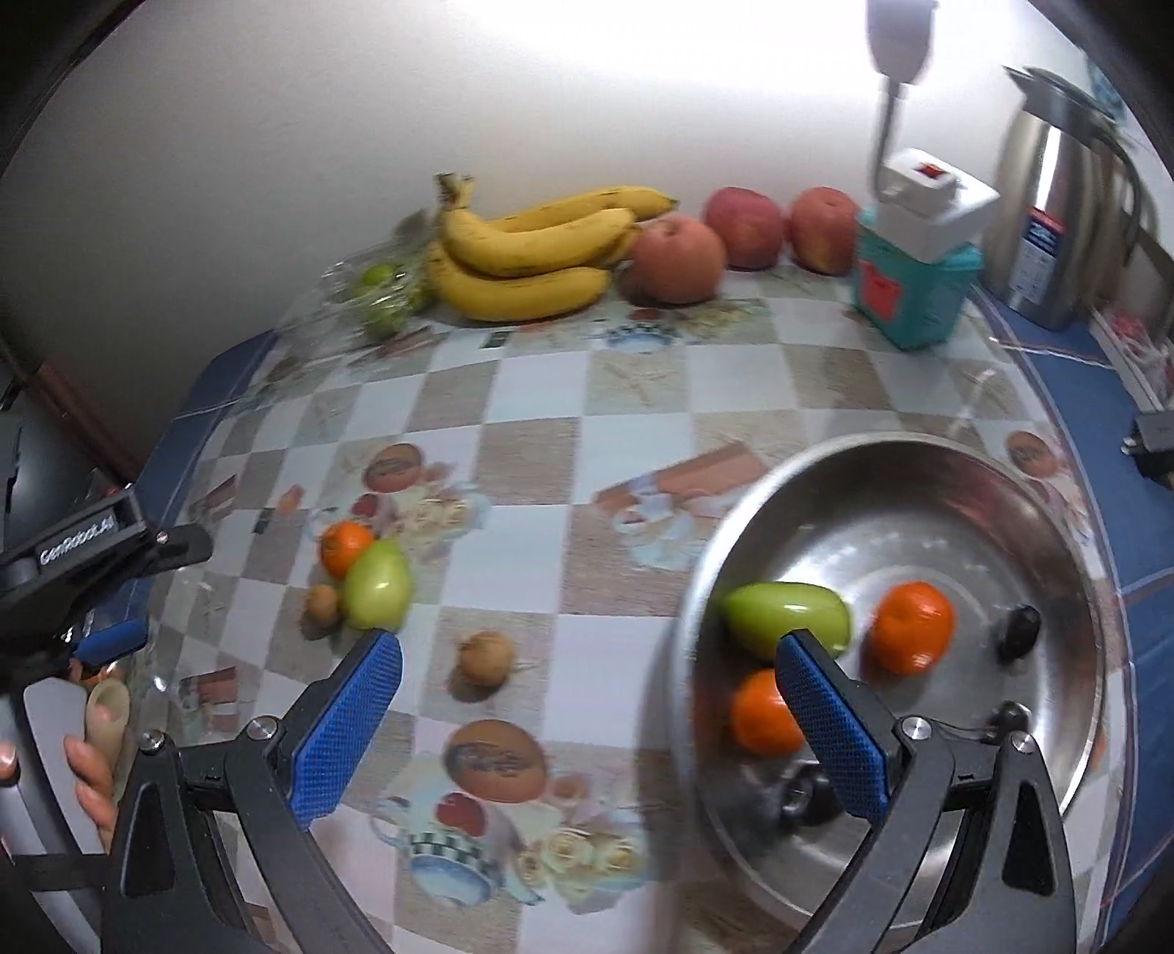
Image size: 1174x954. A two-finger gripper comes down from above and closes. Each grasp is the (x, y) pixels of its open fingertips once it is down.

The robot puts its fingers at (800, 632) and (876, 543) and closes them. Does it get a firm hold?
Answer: No

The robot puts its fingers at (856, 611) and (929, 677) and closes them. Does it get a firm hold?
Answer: Yes

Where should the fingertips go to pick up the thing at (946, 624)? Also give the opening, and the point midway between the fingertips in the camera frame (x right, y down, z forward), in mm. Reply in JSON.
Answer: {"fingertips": [[867, 579], [923, 694]], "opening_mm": 63, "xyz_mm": [142, 60, 163]}

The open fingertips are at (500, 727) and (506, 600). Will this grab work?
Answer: Yes

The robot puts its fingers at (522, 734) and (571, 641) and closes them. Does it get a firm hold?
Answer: No

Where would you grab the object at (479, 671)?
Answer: [[471, 706], [516, 617]]

